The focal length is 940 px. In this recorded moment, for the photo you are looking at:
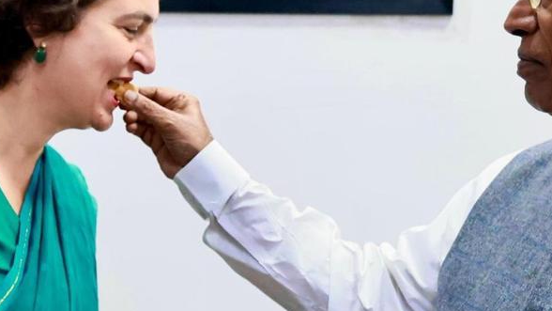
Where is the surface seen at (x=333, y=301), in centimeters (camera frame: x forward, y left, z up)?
(143, -9, -22)

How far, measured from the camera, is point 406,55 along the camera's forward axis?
189 centimetres

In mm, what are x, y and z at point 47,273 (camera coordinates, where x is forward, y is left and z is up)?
(1213, 294, -153)

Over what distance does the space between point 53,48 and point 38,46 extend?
18 mm

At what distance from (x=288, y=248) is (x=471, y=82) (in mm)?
651

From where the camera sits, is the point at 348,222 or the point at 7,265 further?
the point at 348,222

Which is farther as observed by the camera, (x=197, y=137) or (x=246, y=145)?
(x=246, y=145)

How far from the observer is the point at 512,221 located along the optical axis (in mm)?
1272

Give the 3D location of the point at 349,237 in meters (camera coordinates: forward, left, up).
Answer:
(1.94, -0.15, -0.17)

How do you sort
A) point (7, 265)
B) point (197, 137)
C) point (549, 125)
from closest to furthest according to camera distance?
point (7, 265), point (197, 137), point (549, 125)

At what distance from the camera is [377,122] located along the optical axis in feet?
6.29

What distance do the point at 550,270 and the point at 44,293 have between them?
64 cm

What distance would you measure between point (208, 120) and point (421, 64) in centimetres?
46

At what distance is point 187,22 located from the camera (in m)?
1.99

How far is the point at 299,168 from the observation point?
6.41ft

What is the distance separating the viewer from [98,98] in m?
1.29

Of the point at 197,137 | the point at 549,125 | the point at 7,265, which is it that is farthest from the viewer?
the point at 549,125

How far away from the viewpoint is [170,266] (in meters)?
2.02

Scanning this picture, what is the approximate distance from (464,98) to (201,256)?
2.12ft

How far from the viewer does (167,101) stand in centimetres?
144

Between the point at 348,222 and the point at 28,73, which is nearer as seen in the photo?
the point at 28,73

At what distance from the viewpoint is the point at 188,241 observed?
2010 millimetres

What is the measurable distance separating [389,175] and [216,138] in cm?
37
